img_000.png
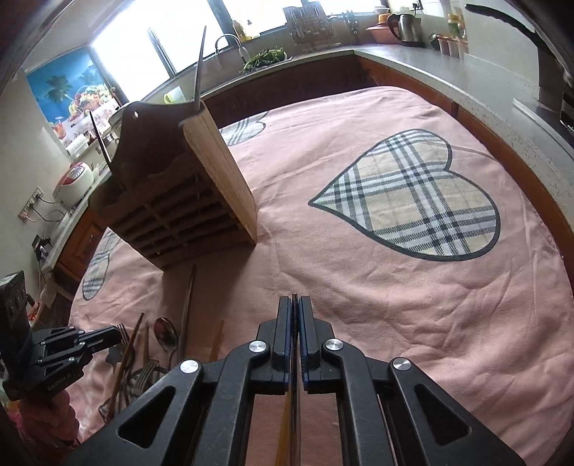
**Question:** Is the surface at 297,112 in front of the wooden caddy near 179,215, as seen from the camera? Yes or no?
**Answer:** No

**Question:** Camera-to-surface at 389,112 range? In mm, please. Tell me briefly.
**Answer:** 309 millimetres or so.

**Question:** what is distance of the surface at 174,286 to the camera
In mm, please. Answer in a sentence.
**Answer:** The depth is 226 millimetres.

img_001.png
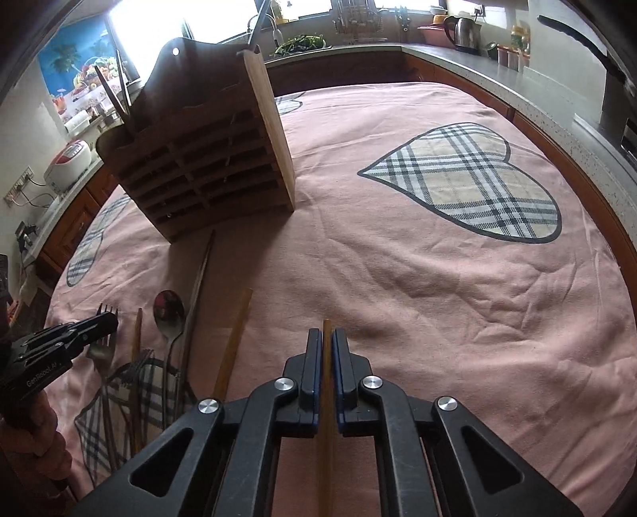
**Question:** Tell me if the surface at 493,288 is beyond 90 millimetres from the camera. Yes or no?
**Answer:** Yes

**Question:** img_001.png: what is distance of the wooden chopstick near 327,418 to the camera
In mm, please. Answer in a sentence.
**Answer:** I'd say 108 millimetres.

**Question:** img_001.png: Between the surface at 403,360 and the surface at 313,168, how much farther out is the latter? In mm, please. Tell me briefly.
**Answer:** Around 120 millimetres deeper.

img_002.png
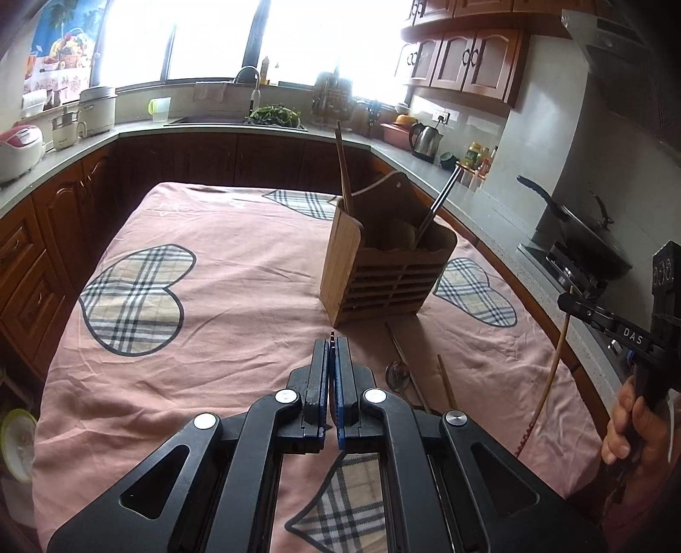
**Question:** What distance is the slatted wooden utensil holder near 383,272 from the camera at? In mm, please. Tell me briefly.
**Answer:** Close to 294 millimetres.

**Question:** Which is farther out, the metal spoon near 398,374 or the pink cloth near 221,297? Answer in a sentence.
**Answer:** That would be the pink cloth.

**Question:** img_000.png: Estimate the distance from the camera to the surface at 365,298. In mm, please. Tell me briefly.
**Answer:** Somewhere near 154 millimetres.

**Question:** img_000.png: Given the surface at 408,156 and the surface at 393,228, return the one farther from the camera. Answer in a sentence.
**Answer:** The surface at 408,156 is further away.

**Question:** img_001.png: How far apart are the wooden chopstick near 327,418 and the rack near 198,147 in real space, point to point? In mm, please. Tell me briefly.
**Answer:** Just about 194 millimetres.

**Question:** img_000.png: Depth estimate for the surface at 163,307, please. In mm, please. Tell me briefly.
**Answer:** 214 millimetres, roughly.

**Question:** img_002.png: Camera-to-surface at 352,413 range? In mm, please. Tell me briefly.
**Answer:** Roughly 74 millimetres from the viewpoint.

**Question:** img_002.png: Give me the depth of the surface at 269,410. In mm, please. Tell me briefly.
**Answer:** Depth: 71 millimetres.

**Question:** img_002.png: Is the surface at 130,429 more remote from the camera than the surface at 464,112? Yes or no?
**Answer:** No

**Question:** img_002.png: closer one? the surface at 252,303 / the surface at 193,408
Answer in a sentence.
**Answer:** The surface at 193,408 is in front.

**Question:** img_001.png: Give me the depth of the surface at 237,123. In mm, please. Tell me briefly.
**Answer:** Somewhere near 136 millimetres.

